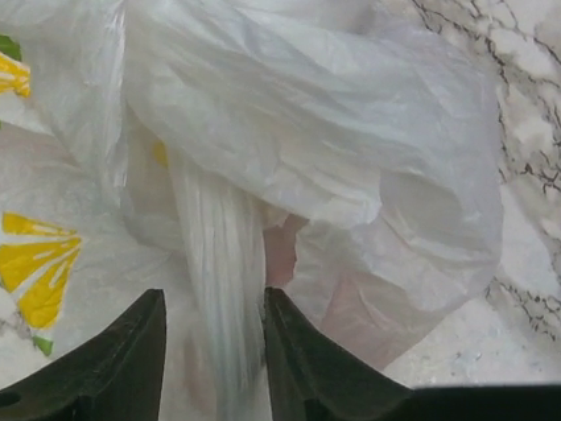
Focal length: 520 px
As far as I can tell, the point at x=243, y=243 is 13 cm from the camera.
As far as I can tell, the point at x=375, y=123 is 12 cm from the camera.
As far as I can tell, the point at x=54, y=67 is 12 cm from the camera.
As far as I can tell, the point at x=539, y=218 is 25 cm from the camera.
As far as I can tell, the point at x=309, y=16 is 13 cm from the camera.
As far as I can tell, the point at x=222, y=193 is 13 cm from the camera.
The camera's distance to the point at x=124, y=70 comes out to 11 cm.
